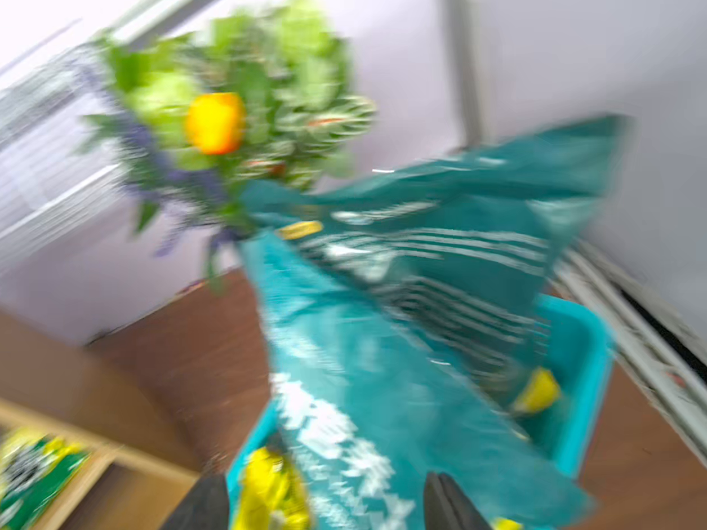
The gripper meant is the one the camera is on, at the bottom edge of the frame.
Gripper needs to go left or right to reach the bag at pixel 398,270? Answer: right
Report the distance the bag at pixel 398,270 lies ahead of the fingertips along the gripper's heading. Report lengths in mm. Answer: 146
